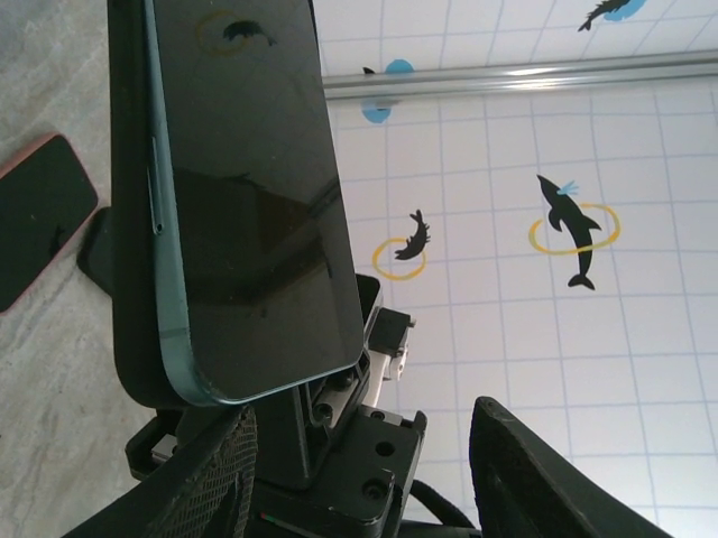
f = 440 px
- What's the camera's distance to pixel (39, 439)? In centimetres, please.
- ~33.8 centimetres
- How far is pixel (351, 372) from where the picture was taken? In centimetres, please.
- ~16.7 centimetres
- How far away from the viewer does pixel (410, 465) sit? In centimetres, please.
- ~15.6 centimetres
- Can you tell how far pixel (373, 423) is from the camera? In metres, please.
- ~0.170 metres
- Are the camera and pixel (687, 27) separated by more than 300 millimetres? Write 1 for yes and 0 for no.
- 1
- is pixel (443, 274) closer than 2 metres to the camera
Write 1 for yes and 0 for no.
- 1
